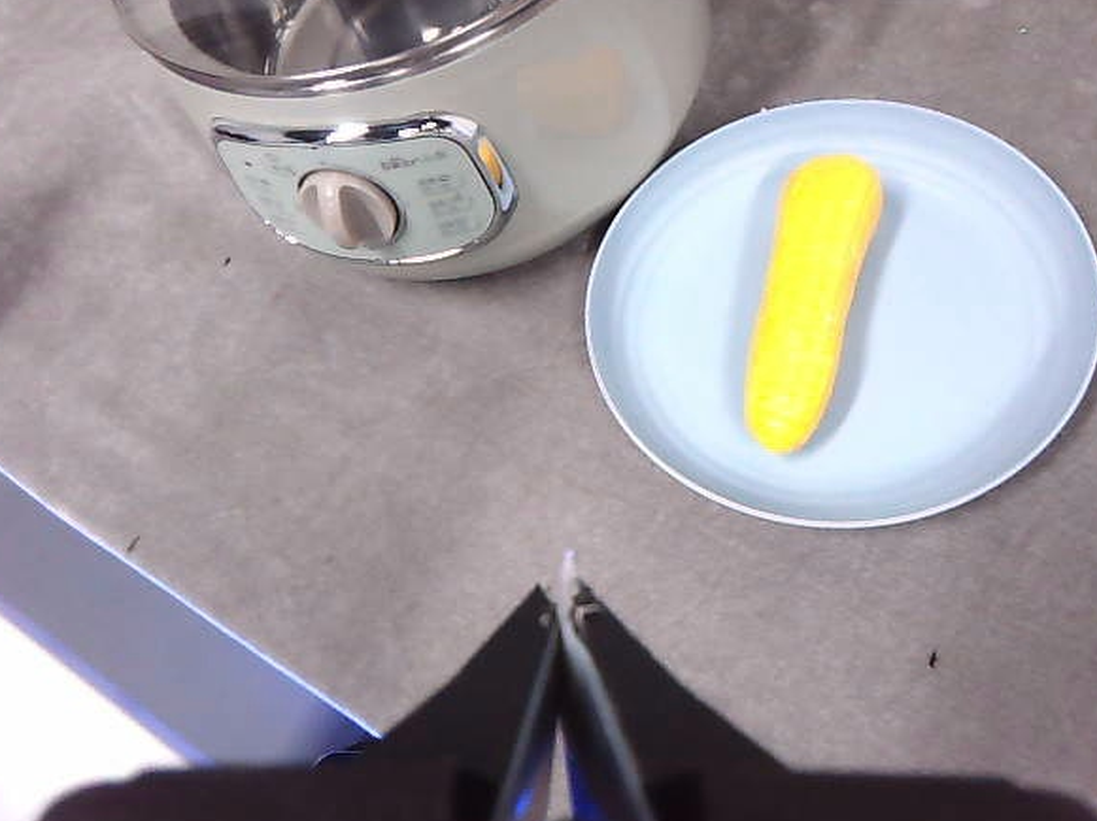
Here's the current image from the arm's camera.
### I'd like to know the width of the corn at <810, 301>. [m] No need to be exact.
about 0.03 m

### If you measured straight from the corn at <810, 301> to the plate at <992, 310> with a ruler, what would you get, in m? No need to be exact.
about 0.08 m

